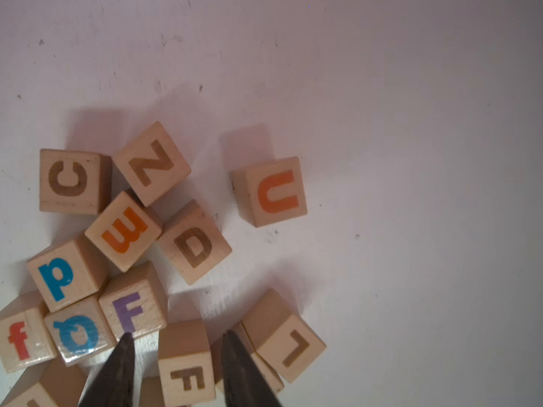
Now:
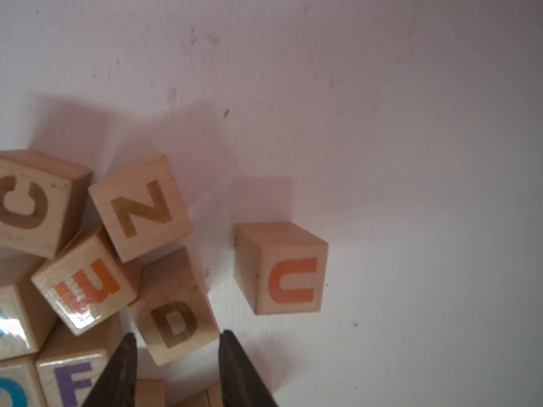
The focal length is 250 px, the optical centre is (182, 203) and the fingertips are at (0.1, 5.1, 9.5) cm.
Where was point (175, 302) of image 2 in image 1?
[190, 229]
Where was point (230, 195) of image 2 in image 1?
[220, 149]
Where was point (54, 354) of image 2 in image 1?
[111, 291]
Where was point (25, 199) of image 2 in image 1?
[71, 174]
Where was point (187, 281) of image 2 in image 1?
[196, 211]
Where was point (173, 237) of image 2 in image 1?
[177, 179]
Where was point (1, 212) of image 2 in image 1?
[57, 188]
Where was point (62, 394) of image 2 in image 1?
[122, 322]
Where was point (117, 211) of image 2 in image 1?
[134, 168]
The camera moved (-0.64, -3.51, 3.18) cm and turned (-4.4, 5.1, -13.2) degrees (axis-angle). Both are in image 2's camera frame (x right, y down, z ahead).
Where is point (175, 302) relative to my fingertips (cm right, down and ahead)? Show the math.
In image 1: (190, 229)
Lens distortion: small
Without the rotation = (190, 229) rotated by (4.4, -5.1, 13.2) degrees = (164, 208)
Shift in y = 208 - 302 = -94 px
Pixels from centre = 208 - 203 = 5 px
Depth = (focal length * move down - pixels from centre * move ahead) / shift = (250 * (-3.51) - 5 * 3.18) / (-94) = (-877.5 - 15.9) / (-94) = -893.4 / (-94) = 9.5 cm
Right of the camera ~ -0.3 cm
Down from the camera ~ 3.5 cm
From the fingertips = (right, down, depth) - fingertips = (-0.3, 3.5, 9.5) - (0.1, 5.1, 9.5) = (-0.4, -1.6, 0.0) cm
If I closed now, would that point be between the fingertips? maybe
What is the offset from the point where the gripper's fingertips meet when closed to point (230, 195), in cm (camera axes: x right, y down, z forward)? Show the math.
In image 1: (220, 149)
Lens distortion: small
Without the rotation = (220, 149) rotated by (4.4, -5.1, 13.2) degrees = (212, 137)
Shift in y = 137 - 195 = -58 px
Pixels from centre = 137 - 203 = -66 px
Depth = (focal length * move down - pixels from centre * move ahead) / shift = (250 * (-3.51) - (-66) * 3.18) / (-58) = (-877.5 - (-209.88)) / (-58) = -667.62 / (-58) = 11.5 cm
Right of the camera = (x - centre x) * depth / focal length = (230 - 182) * 11.5 / 250 = 2.2 cm
Down from the camera = (y - centre y) * depth / focal length = (195 - 203) * 11.5 / 250 = -0.4 cm
From the fingertips = (right, down, depth) - fingertips = (2.2, -0.4, 11.5) - (0.1, 5.1, 9.5) = (2.1, -5.5, 2.0) cm
If I closed now, would that point be between the fingertips? no
